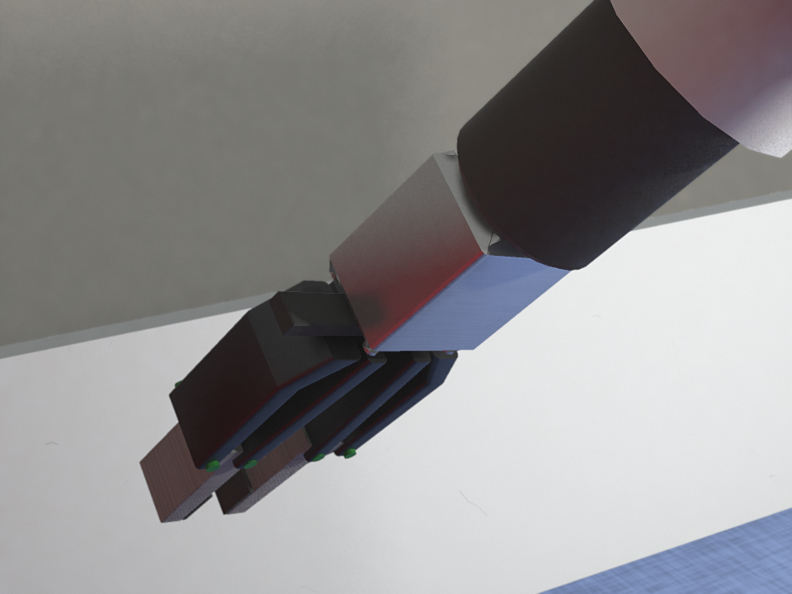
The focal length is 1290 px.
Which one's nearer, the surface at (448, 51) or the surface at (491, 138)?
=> the surface at (491, 138)
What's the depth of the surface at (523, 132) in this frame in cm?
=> 32.3 centimetres
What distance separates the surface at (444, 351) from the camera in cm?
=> 39.3 centimetres
